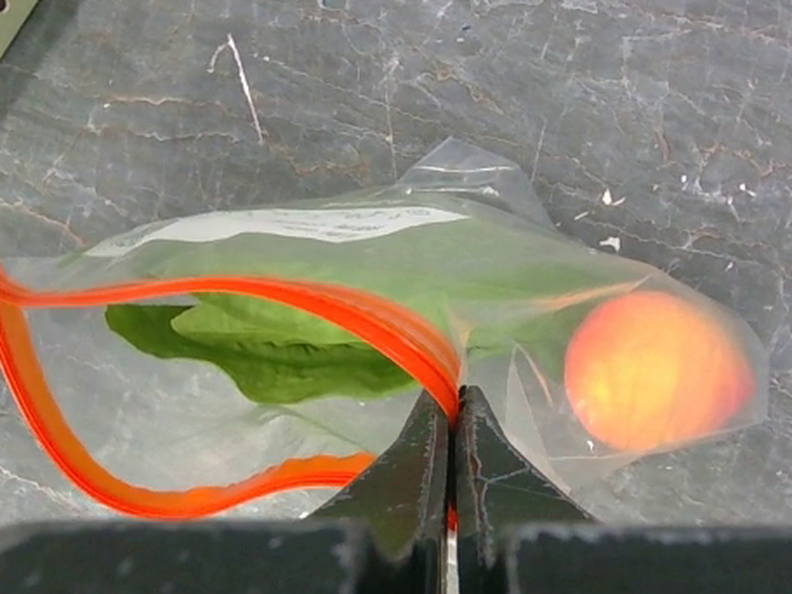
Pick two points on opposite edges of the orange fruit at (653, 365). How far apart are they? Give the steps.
Physical size ≈ 8.4 cm
Edges: (632, 292), (676, 442)
Size in the image = √((676 − 632)² + (442 − 292)²) = 156 px
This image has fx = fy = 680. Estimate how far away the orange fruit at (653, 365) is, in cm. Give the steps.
Depth = focal length × physical size ÷ size in the image = 680 × 8.4 ÷ 156 = 36.6 cm
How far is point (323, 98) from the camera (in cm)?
39.1
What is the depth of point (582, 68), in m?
0.375
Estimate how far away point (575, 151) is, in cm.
37.4
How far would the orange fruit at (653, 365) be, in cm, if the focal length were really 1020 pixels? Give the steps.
Depth = focal length × physical size ÷ size in the image = 1020 × 8.4 ÷ 156 = 54.9 cm
